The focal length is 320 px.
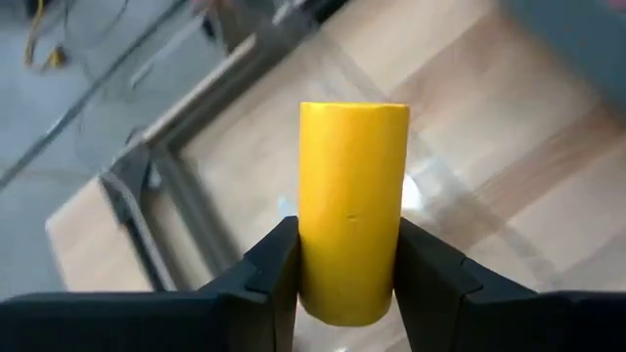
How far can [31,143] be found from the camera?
1722mm

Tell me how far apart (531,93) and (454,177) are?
8.2 centimetres

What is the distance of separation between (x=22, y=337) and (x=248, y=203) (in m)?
0.244

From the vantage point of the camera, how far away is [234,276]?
6.6cm

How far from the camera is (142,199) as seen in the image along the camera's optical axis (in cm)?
29.4

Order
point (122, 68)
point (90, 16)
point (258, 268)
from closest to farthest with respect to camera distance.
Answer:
point (258, 268) → point (122, 68) → point (90, 16)

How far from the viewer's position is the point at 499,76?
0.774ft

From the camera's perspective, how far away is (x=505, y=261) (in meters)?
0.214

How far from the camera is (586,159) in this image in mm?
210

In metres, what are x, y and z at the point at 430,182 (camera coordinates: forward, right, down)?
(0.238, 0.086, 0.003)

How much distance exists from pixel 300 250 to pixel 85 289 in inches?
12.95

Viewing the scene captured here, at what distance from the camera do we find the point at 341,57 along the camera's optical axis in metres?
0.278

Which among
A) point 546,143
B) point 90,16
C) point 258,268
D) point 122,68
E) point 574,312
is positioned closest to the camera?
point 574,312

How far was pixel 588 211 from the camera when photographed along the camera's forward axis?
0.204 meters

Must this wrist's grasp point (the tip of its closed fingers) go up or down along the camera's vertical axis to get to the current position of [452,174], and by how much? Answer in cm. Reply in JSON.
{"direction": "up", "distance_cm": 2.2}

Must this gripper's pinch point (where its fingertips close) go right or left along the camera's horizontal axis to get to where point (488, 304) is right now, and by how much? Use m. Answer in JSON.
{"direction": "right", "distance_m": 0.019}

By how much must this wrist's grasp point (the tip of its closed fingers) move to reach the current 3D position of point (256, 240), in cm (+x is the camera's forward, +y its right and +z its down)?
(16.2, -6.1, 3.3)

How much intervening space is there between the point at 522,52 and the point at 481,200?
116mm

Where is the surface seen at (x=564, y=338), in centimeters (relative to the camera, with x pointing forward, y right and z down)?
(3.8, 3.0, 1.9)

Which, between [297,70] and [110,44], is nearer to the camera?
[297,70]

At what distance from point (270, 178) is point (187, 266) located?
10.7 cm

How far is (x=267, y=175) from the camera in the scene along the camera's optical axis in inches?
10.99

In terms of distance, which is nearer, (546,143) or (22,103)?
(546,143)

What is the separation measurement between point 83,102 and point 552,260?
6.729 feet

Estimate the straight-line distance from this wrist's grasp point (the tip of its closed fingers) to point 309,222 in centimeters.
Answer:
2.9

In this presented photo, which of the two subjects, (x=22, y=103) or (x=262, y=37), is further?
(x=22, y=103)

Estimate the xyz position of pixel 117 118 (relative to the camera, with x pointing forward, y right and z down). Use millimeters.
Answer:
(1552, -979, -297)
